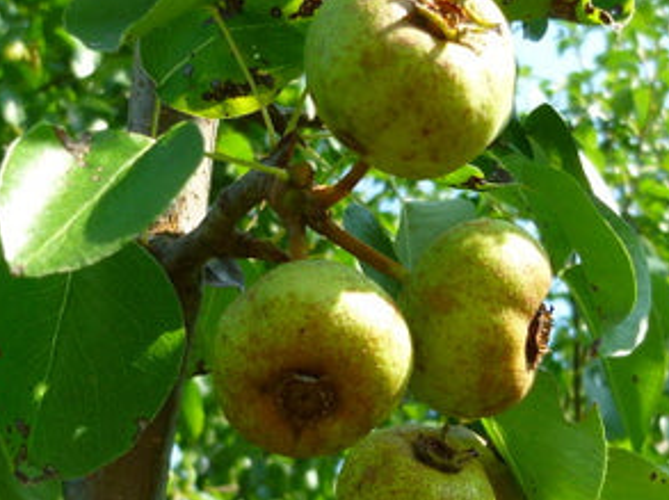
the green leaf at (81, 361) camera depth:
55 cm
measured depth of the green pear at (412, 69):
52 cm
